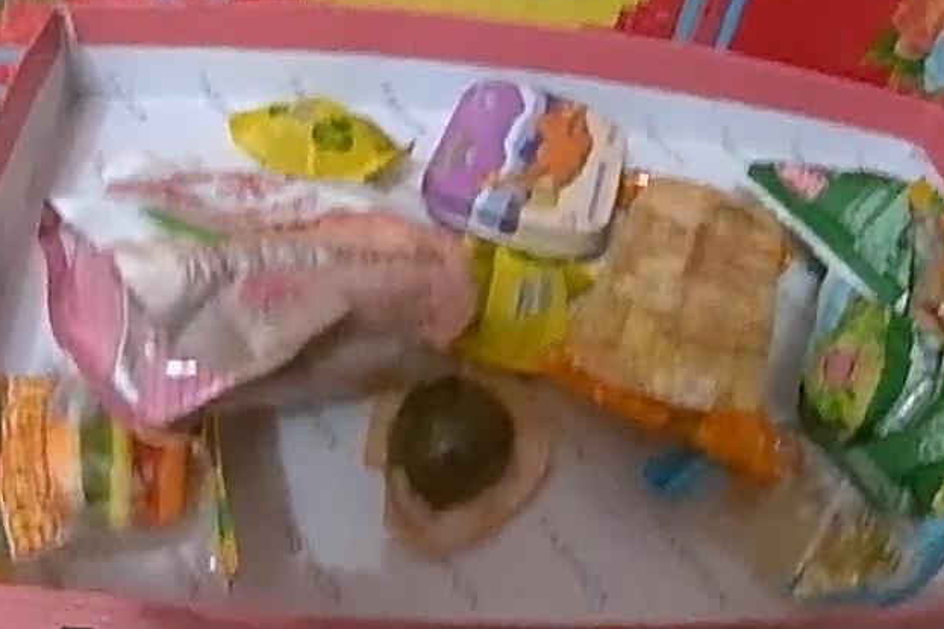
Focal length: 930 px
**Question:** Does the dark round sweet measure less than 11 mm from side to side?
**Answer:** No

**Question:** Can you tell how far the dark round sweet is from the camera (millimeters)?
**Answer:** ~184 mm

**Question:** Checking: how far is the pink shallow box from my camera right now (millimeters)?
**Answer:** ~251 mm

